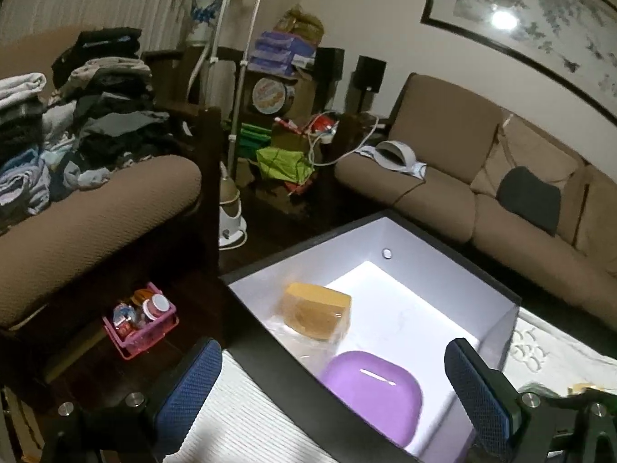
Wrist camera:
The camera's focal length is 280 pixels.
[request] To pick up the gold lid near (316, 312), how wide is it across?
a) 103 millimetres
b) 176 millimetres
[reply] a
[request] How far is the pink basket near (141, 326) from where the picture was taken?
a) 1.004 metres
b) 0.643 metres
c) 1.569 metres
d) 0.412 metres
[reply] b
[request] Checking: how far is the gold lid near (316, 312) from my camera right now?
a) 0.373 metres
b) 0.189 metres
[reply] a
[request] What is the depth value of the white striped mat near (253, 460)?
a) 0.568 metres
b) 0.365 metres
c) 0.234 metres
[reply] c
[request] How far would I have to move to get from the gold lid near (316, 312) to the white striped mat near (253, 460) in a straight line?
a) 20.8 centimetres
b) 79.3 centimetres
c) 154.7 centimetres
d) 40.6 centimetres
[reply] a
